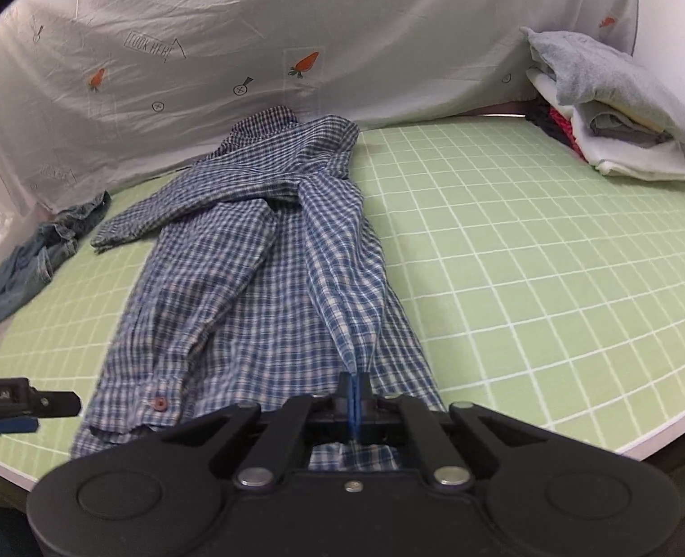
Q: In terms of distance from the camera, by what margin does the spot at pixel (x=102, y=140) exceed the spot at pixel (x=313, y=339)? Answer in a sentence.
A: Along the optical axis, the spot at pixel (x=102, y=140) is offset behind the spot at pixel (x=313, y=339) by 333 mm.
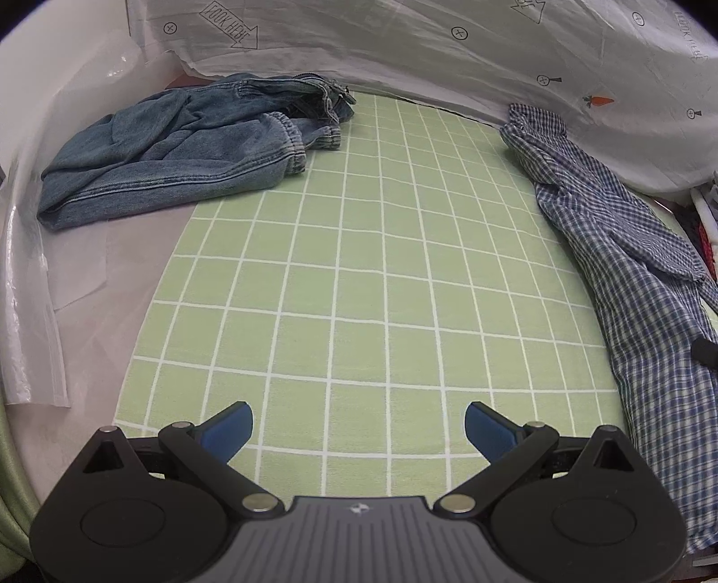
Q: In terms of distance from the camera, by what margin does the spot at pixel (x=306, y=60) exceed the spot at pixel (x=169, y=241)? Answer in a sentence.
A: Along the optical axis, the spot at pixel (x=306, y=60) is offset behind the spot at pixel (x=169, y=241) by 194 mm.
